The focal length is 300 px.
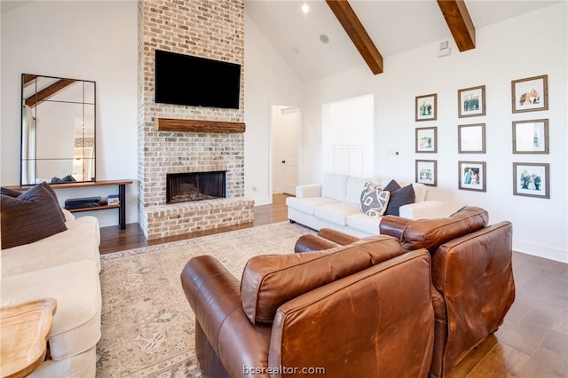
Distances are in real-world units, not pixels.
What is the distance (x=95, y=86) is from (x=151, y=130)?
112 centimetres

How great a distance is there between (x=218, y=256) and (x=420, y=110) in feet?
12.4

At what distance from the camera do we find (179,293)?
2652mm

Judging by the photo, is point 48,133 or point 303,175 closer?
point 48,133

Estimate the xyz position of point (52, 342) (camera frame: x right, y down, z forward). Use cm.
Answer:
(-108, 72, 141)

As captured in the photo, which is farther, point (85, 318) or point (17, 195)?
point (17, 195)

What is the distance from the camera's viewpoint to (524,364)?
1.80 m

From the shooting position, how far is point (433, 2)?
4.02m

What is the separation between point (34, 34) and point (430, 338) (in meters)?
5.68

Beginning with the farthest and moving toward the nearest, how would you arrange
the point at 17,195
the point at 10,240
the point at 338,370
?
1. the point at 17,195
2. the point at 10,240
3. the point at 338,370

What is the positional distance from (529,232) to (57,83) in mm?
6575

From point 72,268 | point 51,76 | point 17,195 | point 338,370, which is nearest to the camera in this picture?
point 338,370

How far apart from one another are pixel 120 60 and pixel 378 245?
5031mm

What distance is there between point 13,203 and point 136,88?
3075 millimetres

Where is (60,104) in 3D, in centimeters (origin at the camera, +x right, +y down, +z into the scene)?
(-321, -122, 436)

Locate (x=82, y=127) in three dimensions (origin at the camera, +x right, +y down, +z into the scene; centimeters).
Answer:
(-302, -92, 453)

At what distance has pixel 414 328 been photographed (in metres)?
1.38

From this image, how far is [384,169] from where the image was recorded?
5.45 meters

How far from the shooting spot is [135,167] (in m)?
5.01

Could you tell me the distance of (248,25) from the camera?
6258 mm

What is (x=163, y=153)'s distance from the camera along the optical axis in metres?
4.66

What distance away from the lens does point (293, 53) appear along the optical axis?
6.52 metres

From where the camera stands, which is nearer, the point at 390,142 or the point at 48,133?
the point at 48,133
